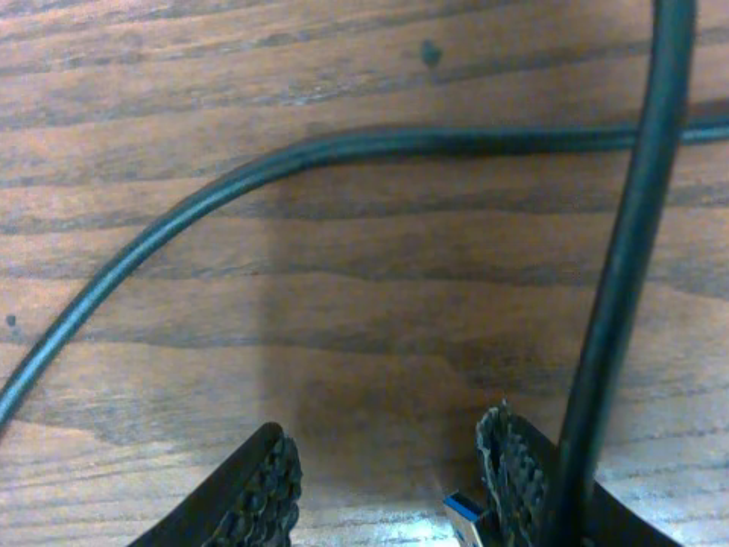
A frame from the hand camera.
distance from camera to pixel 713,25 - 81 mm
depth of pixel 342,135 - 94 mm
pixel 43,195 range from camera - 107 mm
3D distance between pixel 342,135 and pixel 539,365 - 57 mm
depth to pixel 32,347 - 110 mm
